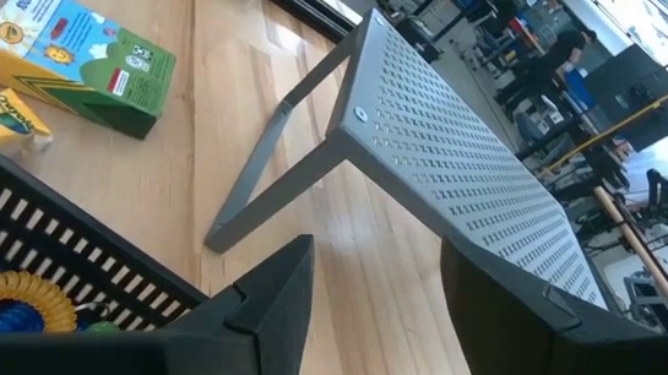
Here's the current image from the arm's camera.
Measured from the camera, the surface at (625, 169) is 245.9 centimeters away.
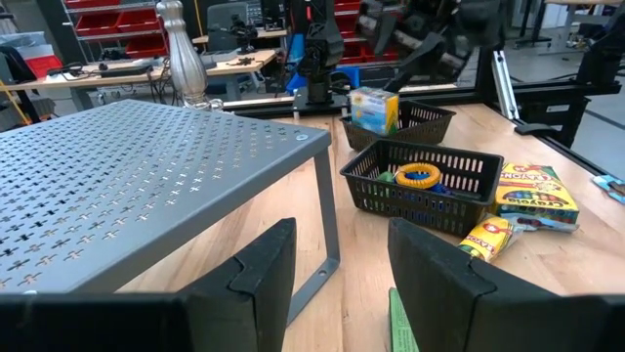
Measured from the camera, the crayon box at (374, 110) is 47.6 centimeters away.
